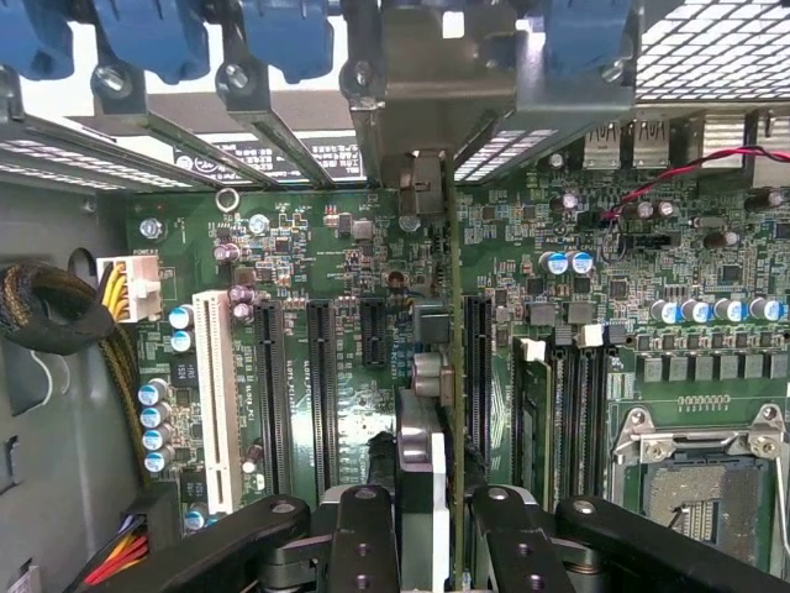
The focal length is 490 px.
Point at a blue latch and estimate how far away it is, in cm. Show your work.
Position in the image: (162, 36)
Edge pixels: (108, 42), (207, 42)
Apparent size = 207 - 108 = 99 px
Actual size ≈ 1.3 cm
Distance from the camera = focal length × actual size / apparent size = 490 × 1.3 / 99 = 6.4 cm
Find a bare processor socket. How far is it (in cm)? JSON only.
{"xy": [702, 481], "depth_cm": 20.2}
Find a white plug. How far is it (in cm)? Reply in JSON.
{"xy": [128, 282], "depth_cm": 16.6}
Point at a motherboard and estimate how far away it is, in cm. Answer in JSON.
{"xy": [690, 323], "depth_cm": 19.5}
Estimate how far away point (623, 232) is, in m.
0.19
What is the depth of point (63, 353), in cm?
13.7
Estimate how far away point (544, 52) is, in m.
0.07
